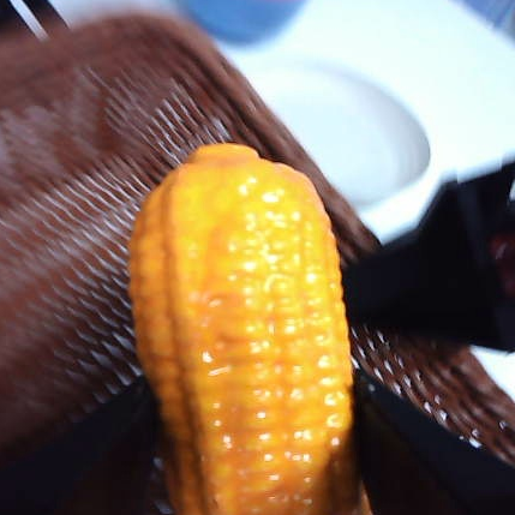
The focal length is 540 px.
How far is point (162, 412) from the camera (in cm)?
11.6
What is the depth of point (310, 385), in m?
0.112
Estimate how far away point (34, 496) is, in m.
0.077
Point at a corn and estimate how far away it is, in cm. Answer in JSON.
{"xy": [237, 291], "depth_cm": 10.8}
